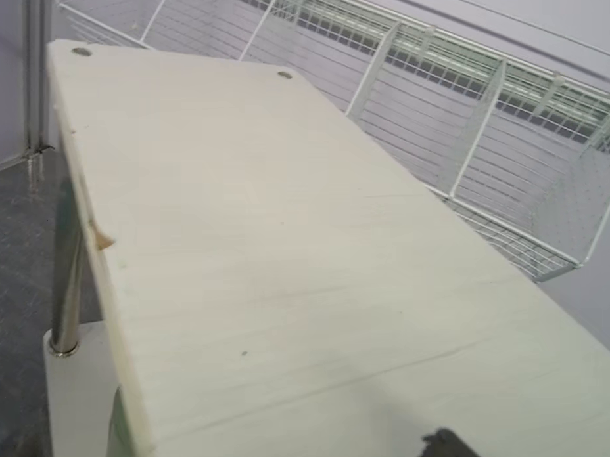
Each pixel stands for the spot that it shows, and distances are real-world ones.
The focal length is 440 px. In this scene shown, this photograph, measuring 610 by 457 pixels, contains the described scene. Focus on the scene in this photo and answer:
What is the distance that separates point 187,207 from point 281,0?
40.6 centimetres

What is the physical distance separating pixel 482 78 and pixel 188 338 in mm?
441

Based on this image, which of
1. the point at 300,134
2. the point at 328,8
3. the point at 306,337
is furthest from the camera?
the point at 328,8

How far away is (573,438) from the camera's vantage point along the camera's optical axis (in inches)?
6.50

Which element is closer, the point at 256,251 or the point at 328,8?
the point at 256,251

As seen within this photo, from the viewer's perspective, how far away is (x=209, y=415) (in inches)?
4.64

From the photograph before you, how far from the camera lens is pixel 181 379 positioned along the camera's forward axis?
122mm

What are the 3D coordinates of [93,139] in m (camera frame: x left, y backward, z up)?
(0.100, -0.193, 0.039)

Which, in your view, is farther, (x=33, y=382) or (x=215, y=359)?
(x=33, y=382)

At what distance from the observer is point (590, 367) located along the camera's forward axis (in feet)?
0.655

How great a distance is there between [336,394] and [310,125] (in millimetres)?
192

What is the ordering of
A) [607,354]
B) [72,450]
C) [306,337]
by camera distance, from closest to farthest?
[306,337] < [607,354] < [72,450]

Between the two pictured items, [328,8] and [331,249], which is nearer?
[331,249]

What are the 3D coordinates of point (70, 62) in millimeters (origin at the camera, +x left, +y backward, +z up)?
(142, -243, 95)

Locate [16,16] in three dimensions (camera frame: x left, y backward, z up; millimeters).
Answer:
(445, -600, 306)

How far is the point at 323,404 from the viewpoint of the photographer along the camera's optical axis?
0.135 metres

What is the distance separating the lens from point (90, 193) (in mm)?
165

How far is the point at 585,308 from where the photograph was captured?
1.873 ft

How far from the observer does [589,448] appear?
0.539 ft

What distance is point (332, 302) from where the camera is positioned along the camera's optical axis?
171mm

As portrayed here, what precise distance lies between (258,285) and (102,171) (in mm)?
83

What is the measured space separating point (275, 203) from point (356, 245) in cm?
4.1

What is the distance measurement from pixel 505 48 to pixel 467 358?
387mm
